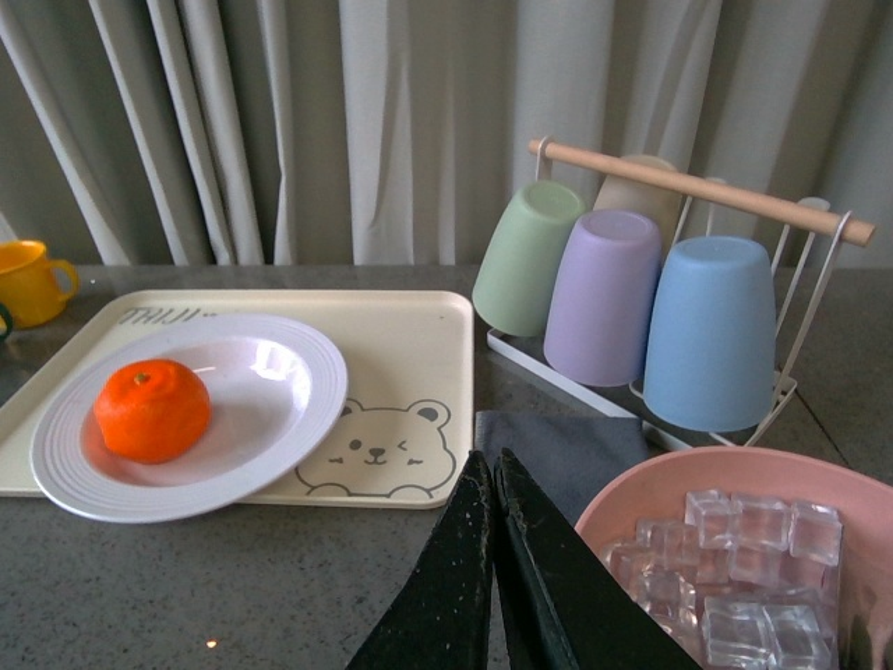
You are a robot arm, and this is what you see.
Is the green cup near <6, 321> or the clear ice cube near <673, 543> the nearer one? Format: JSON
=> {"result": "clear ice cube"}
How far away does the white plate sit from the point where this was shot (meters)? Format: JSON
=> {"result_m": 0.454}
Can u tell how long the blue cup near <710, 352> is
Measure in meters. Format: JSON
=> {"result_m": 0.116}
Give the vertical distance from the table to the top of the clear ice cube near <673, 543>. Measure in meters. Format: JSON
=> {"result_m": 0.066}
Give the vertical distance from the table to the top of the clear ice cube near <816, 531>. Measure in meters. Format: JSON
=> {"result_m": 0.079}
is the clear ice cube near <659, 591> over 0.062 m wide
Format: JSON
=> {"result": false}
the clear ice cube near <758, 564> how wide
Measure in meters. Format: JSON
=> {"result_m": 0.023}
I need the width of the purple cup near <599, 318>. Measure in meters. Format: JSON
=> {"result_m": 0.062}
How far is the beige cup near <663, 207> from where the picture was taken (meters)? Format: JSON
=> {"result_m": 0.421}
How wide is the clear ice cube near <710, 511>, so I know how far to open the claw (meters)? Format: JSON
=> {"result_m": 0.021}
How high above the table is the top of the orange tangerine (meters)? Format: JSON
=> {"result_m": 0.068}
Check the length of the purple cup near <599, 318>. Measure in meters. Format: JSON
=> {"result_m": 0.115}
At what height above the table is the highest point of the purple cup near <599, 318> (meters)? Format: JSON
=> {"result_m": 0.160}
